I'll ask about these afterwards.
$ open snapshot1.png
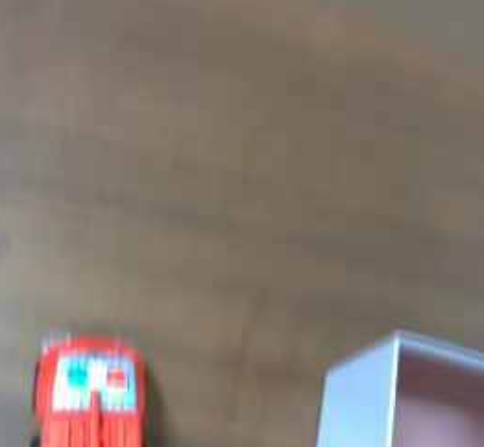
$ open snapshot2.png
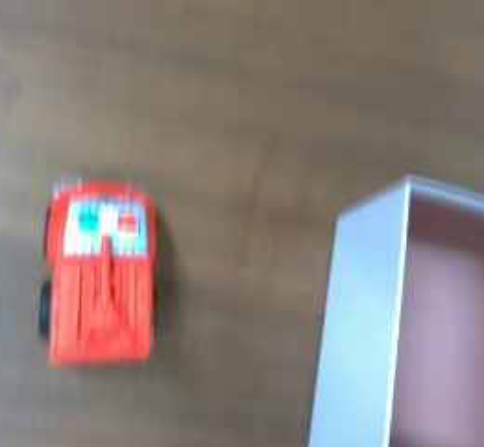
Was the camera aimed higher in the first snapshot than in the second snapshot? Yes
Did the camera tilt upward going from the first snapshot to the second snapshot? No
